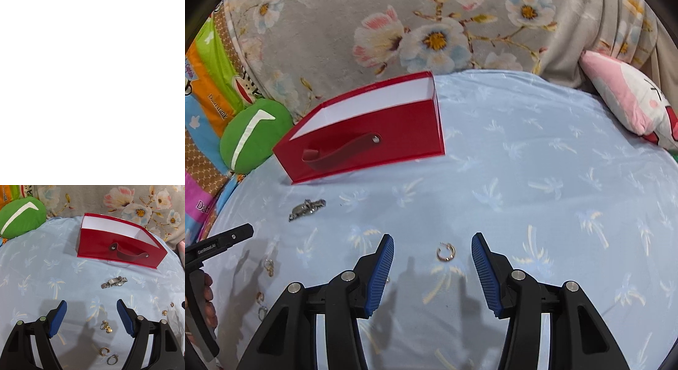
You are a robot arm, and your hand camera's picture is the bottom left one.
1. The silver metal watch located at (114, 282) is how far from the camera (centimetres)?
20.3 cm
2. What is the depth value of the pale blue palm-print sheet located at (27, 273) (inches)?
7.5 in
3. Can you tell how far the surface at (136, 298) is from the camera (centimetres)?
19.6 cm
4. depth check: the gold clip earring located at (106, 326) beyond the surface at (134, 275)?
No
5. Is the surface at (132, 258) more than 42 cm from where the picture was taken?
No
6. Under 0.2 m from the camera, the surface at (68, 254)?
No
